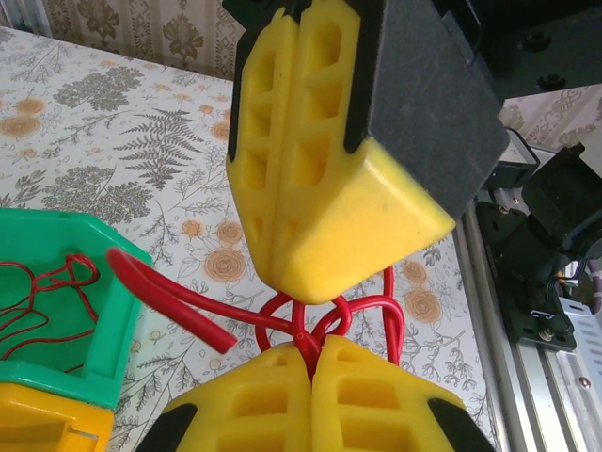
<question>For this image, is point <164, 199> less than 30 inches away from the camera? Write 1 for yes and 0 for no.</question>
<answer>1</answer>
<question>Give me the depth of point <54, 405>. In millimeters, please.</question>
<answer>About 201 millimeters</answer>
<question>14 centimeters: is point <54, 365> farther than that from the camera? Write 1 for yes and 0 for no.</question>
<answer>1</answer>
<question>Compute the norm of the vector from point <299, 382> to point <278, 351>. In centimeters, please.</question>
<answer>About 1.4 centimeters</answer>
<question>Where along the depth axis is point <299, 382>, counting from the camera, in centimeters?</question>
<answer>About 7.0 centimeters</answer>
